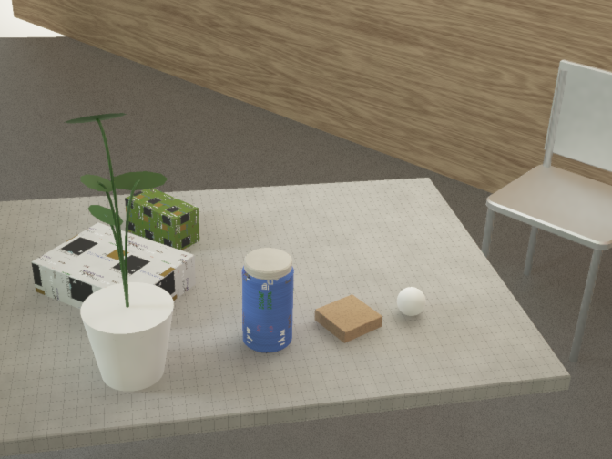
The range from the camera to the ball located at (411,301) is 5 feet.
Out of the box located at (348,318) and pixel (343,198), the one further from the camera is pixel (343,198).
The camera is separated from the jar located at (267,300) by 4 feet.
